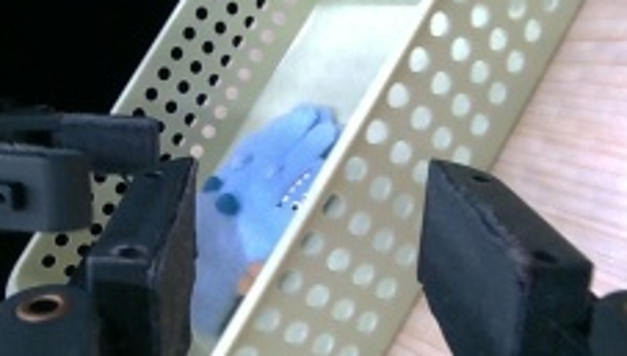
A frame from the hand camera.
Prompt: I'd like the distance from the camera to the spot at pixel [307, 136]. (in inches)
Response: approximately 12.9 in

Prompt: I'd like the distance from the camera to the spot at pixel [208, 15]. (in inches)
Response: approximately 14.6 in

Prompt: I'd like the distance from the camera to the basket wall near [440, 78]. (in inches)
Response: approximately 9.0 in

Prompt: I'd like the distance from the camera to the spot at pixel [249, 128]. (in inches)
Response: approximately 15.8 in

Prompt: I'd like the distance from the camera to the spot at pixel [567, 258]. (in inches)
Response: approximately 2.9 in

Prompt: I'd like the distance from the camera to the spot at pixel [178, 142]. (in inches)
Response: approximately 15.4 in

